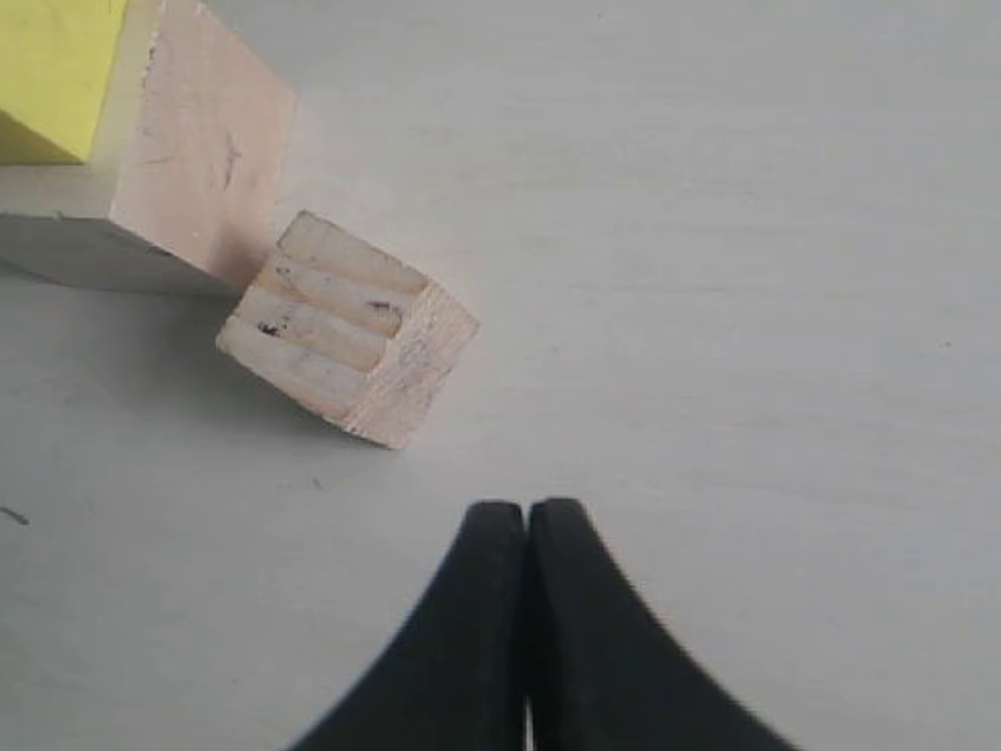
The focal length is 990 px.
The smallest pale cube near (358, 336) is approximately 6.6cm in width.
